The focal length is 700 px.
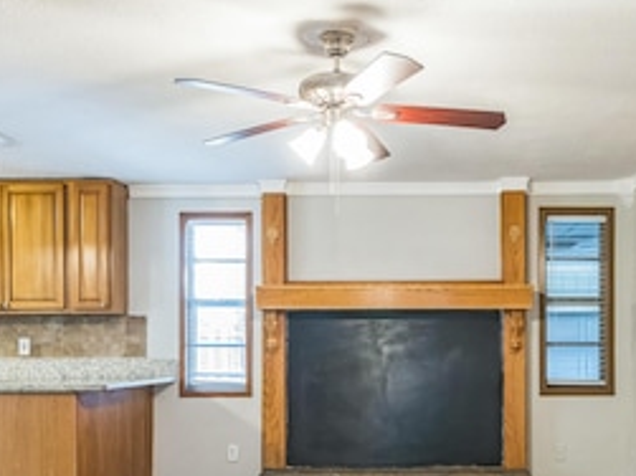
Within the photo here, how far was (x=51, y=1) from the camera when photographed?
9.07ft

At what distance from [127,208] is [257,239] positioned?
3.31 feet

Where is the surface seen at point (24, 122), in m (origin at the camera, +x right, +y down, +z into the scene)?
(-1.55, -0.57, 4.13)

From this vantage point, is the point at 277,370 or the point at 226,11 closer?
the point at 226,11

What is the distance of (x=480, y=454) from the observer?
195 inches

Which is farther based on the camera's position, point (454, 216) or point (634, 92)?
point (454, 216)

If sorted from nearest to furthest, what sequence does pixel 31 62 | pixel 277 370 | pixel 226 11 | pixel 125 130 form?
pixel 226 11 < pixel 31 62 < pixel 125 130 < pixel 277 370

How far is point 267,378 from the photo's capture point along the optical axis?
520 centimetres

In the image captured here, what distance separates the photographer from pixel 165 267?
5.54 meters

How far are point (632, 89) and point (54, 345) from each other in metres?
4.35

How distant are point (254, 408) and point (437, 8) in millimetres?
3474

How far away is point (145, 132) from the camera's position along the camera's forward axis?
14.0 ft

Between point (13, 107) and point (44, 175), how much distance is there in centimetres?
152

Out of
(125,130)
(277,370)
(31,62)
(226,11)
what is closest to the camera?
(226,11)

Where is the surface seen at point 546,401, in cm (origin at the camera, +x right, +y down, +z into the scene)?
(174, 125, 505)

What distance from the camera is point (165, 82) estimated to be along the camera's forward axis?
3.48 m

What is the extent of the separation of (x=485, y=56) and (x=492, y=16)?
0.37 metres

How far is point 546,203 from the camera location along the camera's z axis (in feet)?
17.5

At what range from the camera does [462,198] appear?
5387mm

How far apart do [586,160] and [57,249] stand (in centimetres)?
375

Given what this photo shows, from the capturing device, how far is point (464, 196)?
538cm

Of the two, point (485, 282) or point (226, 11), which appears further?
point (485, 282)

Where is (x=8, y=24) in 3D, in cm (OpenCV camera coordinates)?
(-114, -77, 296)
